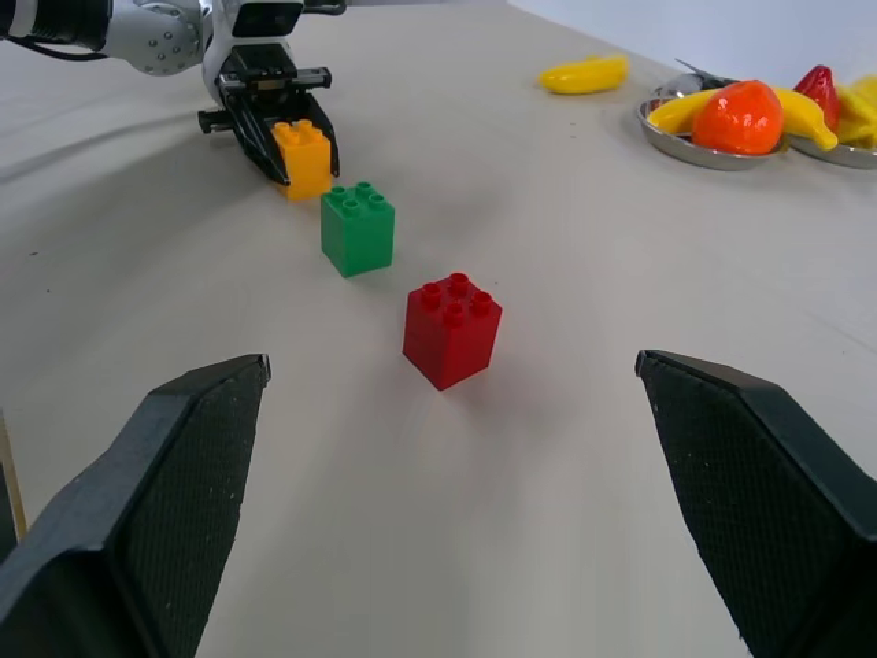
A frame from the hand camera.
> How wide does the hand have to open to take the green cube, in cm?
roughly 4.2 cm
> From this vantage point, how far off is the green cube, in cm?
roughly 28.8 cm
